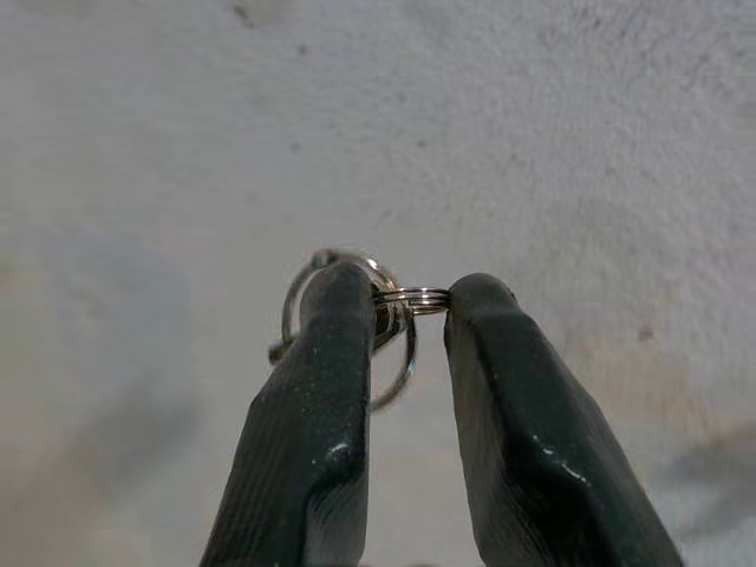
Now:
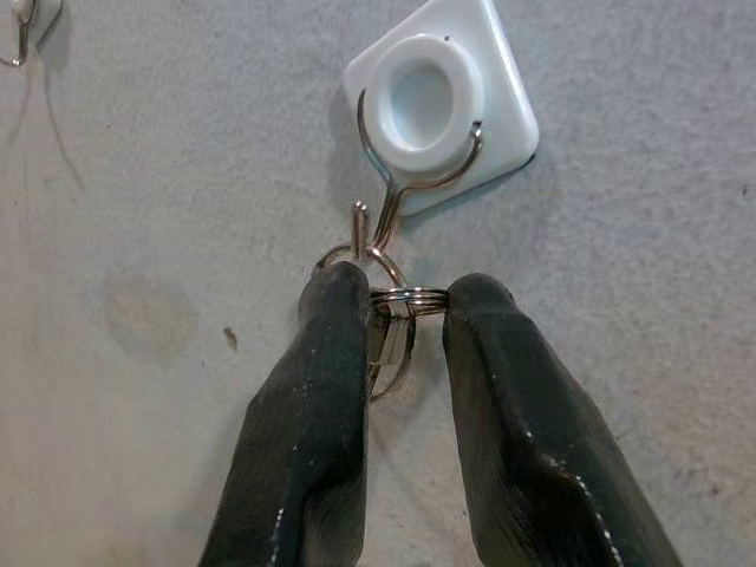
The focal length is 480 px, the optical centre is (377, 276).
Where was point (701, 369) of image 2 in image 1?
out of view
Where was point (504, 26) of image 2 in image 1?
out of view
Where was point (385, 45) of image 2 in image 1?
out of view
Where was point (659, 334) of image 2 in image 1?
out of view
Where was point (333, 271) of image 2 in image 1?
on the gripper
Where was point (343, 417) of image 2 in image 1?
on the gripper
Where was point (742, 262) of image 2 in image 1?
out of view
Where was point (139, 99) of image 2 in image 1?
out of view
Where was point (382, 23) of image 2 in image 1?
out of view
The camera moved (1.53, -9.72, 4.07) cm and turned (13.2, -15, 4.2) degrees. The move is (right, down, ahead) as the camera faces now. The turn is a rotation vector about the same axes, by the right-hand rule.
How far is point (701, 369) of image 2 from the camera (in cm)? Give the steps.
In image 1: out of view, so can't triangulate
Depth ≈ 9.7 cm
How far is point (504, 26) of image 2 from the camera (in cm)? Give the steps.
In image 1: out of view, so can't triangulate
Depth ≈ 10.4 cm
